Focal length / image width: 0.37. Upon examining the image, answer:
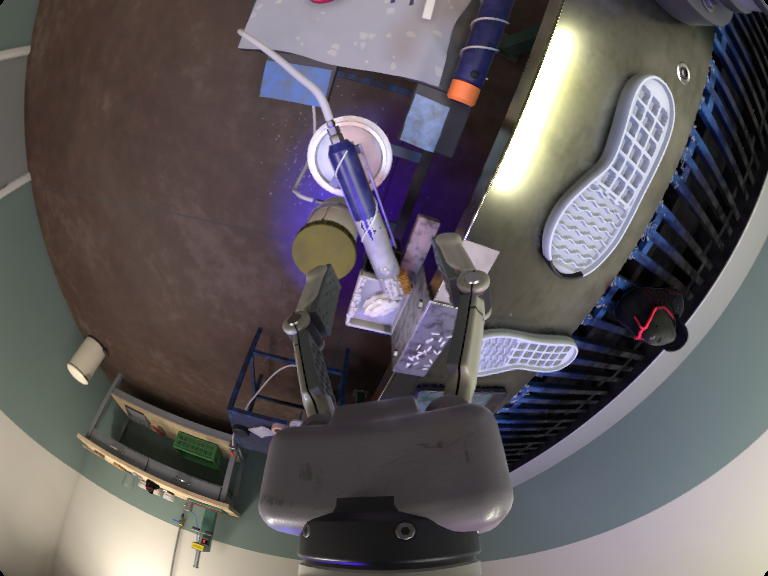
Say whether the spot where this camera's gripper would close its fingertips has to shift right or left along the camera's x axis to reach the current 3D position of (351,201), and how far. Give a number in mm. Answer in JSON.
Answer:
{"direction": "left", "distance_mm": 33}

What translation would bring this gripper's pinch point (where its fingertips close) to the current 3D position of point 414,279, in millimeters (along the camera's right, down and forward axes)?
(40, -7, 250)

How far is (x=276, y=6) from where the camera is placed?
22.4 cm

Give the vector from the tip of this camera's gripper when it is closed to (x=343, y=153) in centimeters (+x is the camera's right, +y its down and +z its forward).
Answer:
(-3.8, -12.1, 11.6)

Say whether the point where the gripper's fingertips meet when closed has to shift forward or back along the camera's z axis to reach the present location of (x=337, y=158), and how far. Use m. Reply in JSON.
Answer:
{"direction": "forward", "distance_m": 0.119}

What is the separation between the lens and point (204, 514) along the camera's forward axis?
1.525 meters

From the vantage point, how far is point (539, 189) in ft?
0.755

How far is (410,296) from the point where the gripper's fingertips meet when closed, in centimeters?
25.4

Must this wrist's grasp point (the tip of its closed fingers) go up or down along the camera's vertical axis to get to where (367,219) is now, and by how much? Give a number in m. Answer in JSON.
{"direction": "up", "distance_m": 0.065}

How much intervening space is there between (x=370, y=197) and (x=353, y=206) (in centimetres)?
1.9

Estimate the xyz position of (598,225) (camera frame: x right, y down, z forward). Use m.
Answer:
(0.228, -0.066, 0.241)

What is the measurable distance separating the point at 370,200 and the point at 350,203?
0.020m

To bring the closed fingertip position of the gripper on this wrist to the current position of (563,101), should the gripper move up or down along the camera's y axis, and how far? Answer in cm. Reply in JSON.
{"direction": "up", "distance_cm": 15.8}

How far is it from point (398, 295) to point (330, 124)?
0.207 metres

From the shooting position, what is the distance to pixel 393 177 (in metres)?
0.956

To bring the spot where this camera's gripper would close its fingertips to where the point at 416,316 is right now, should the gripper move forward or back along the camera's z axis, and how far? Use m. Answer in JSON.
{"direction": "forward", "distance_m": 0.206}

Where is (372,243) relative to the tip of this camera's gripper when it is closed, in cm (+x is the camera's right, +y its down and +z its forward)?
(-1.2, -4.3, 17.3)

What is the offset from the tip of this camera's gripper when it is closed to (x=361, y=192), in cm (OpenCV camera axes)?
(-2.2, -8.9, 14.1)

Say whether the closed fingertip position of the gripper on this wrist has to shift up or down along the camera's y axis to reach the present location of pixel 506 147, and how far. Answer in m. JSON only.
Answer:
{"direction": "up", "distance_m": 0.115}

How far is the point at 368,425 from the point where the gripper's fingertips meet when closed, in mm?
80
